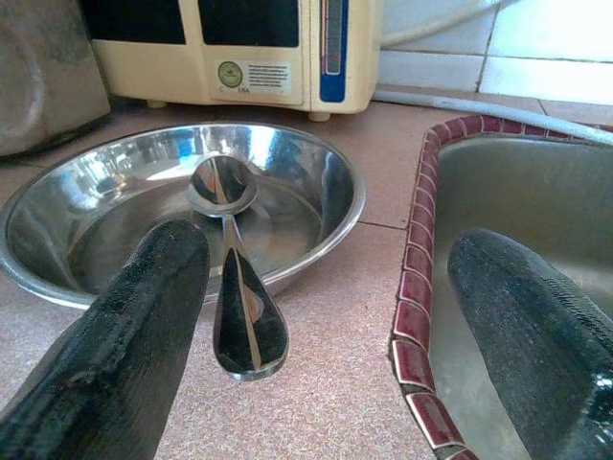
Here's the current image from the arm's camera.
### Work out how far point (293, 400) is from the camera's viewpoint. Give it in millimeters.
133 mm

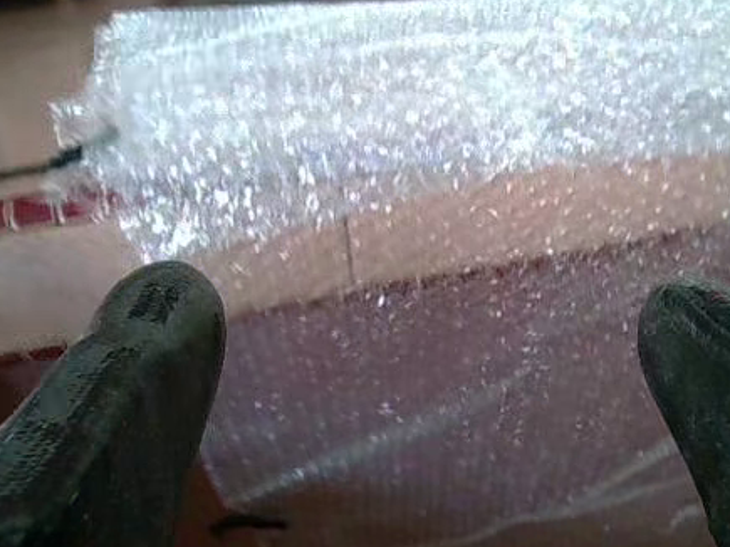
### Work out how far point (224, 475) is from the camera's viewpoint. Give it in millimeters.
416 mm

